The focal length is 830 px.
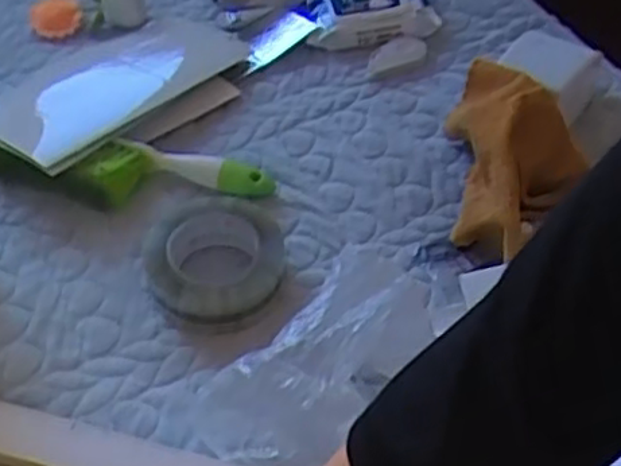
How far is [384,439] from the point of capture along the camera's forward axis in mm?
363

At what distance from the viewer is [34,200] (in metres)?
0.790

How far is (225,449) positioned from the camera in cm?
61.6

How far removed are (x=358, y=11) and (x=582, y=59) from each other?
0.877 feet

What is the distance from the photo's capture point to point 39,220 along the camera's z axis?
78.4 centimetres

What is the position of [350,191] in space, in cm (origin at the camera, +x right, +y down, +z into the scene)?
(3.9, -4.0, 81.3)

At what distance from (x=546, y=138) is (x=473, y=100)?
0.258ft

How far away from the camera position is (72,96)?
954mm

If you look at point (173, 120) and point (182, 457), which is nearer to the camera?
point (182, 457)

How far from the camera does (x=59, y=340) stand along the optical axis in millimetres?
687

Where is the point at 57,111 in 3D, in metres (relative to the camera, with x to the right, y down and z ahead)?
(-0.290, -0.140, 0.967)

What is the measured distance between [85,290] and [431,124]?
1.280ft

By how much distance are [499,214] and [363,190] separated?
5.66 inches

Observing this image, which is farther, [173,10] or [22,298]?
[173,10]

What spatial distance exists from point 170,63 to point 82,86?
10.8cm

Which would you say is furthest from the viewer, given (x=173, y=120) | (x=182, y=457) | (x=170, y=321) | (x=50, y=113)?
(x=50, y=113)

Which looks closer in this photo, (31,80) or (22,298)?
(22,298)

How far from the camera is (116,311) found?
0.727 meters

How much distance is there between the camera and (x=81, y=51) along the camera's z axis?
0.931 m

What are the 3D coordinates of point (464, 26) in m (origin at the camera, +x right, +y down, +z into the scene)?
(0.184, -0.247, 0.993)

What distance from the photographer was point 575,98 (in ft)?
2.883

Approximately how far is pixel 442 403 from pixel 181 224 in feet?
1.446

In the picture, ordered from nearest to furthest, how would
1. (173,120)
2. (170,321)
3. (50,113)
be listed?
(170,321) < (173,120) < (50,113)
